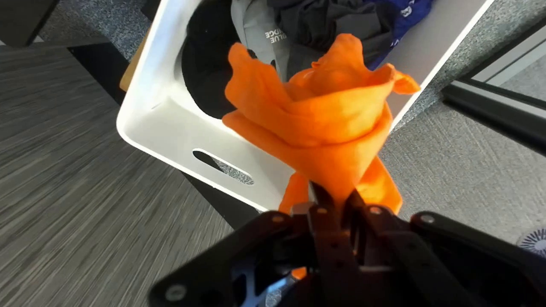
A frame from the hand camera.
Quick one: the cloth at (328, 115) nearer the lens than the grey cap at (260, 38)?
yes
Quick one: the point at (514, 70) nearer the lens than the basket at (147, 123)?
no
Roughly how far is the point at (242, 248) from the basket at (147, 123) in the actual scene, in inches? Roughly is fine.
15
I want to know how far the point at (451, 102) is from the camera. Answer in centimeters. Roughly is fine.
116
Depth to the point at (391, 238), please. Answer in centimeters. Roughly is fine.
10
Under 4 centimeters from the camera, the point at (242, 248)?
no
